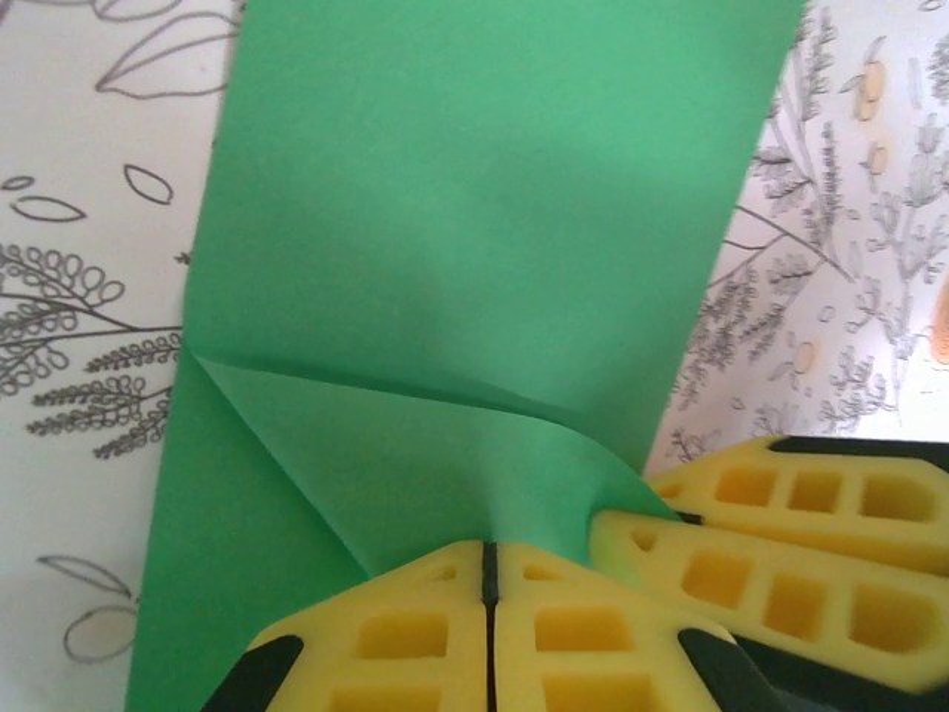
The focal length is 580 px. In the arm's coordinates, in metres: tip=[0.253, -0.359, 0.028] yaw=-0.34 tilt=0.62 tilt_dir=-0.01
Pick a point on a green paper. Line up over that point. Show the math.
Green paper: at (490, 223)
Going straight down, the gripper lands at: (453, 535)
Offset right in the image ~ 0.009 m
Offset up in the image ~ 0.054 m
Image right, in the arm's axes = (cos(yaw), sin(yaw)) = (cos(-0.34), sin(-0.34)) = (0.943, -0.333)
Image up, in the arm's axes = (-sin(yaw), cos(yaw)) = (0.333, 0.943)
Move = offset right * image right + offset up * image up = 0.009 * (0.943, -0.333) + 0.054 * (0.333, 0.943) = (0.026, 0.048) m
Target = tip + move = (0.253, -0.359) + (0.026, 0.048) = (0.279, -0.311) m
Length of the move = sqrt(0.026**2 + 0.048**2) = 0.055 m
Lined up already (within 0.02 m)? 0.055 >= 0.02, so no
